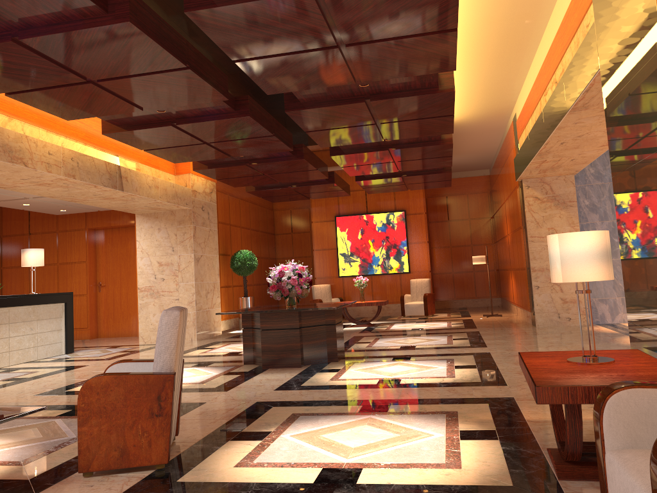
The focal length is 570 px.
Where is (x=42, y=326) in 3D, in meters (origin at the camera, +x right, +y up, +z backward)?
(-5.07, -1.82, -10.07)

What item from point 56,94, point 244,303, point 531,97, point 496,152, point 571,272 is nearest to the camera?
point 571,272

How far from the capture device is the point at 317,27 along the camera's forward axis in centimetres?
497

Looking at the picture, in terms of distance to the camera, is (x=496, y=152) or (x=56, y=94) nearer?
(x=56, y=94)

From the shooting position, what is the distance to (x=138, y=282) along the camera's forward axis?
1203cm

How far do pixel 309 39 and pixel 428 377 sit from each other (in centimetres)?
363

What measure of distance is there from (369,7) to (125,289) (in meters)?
11.2

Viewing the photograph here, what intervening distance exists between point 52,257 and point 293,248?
7262mm

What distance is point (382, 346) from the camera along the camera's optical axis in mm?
8928

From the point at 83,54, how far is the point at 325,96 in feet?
9.62

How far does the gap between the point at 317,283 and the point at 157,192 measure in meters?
6.61

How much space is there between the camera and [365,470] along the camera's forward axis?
3.23 m

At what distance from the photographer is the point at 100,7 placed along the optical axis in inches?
181

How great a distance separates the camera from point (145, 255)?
12060mm

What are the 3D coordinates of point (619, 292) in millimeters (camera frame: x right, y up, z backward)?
(5237, -1235, -10233)

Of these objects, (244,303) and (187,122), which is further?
(244,303)

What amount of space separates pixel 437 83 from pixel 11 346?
7887 mm

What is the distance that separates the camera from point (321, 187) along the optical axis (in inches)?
535

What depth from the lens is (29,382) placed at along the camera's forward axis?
24.0ft

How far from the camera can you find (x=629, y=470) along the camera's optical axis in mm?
2004

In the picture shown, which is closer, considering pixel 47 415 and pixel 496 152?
pixel 47 415

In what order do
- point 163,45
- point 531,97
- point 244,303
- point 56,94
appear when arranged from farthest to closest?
1. point 244,303
2. point 531,97
3. point 56,94
4. point 163,45

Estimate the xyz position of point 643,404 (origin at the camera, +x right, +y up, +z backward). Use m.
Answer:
(1.23, -0.71, -2.22)
